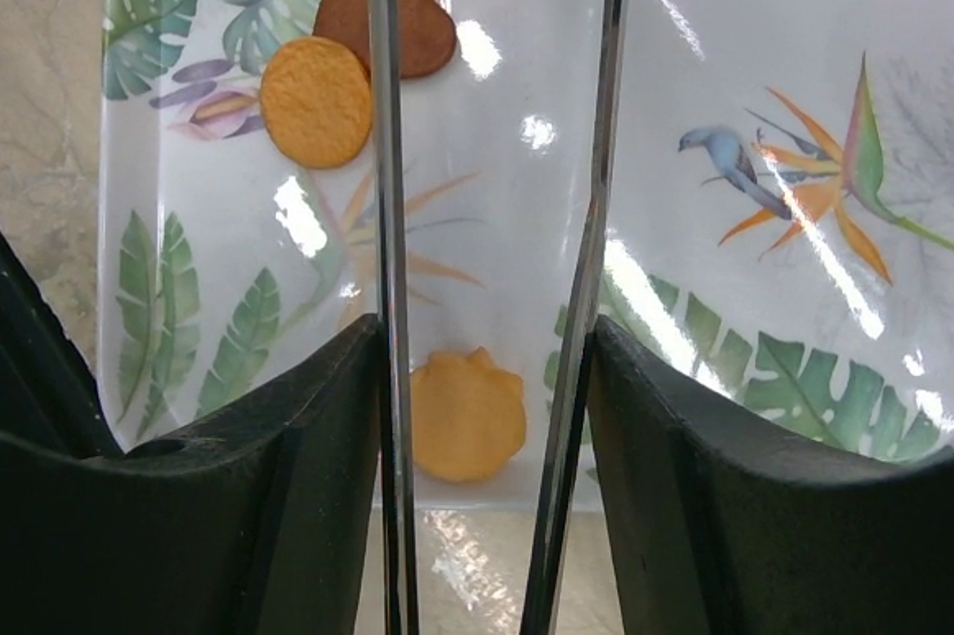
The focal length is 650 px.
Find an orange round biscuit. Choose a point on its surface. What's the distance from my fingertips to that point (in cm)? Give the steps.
Where the fingertips would meet: pixel (486, 329), depth ≈ 14.9 cm
Orange round biscuit: pixel (317, 109), depth ≈ 21.4 cm
Forward = object depth - fingertip depth = 21.4 - 14.9 = 6.5 cm
Right of the fingertips ≈ -5.7 cm
Down from the fingertips ≈ -6.5 cm
Total distance = √(forward² + right² + down²) = √(6.5² + (-5.7)² + (-6.5)²) = 10.8 cm
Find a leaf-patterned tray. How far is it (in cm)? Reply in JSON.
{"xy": [805, 250], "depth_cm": 21.4}
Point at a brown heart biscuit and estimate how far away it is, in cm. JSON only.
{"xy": [426, 31], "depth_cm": 21.4}
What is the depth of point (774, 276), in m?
0.21
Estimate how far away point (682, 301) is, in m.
0.22
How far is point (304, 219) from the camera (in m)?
0.22
